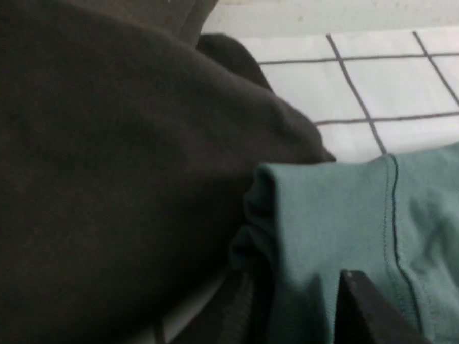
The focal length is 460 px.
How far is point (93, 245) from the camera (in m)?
0.12
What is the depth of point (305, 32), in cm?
24.4
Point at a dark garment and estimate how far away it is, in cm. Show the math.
Location: (120, 135)
Edges: (146, 27), (146, 323)
Span in pixels = 323 - 27 = 296 px
Real span ≈ 8.2 cm
Depth = focal length · real span / span in pixels = 460 · 8.2 / 296 = 12.7 cm
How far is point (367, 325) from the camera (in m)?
0.09
